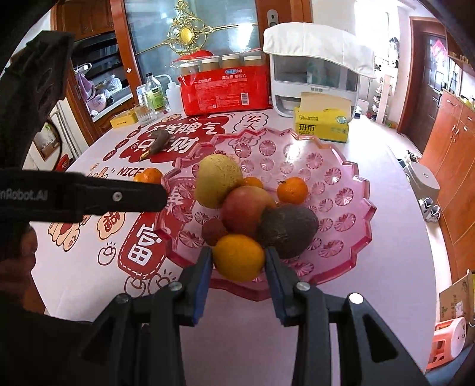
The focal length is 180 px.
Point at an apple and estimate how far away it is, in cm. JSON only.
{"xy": [243, 208], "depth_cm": 19.8}
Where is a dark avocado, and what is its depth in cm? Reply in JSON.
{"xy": [287, 228], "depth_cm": 17.1}
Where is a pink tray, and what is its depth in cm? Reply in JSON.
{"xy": [272, 156], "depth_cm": 30.1}
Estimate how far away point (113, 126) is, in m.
0.68
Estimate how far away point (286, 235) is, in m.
0.17
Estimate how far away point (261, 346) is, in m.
0.15
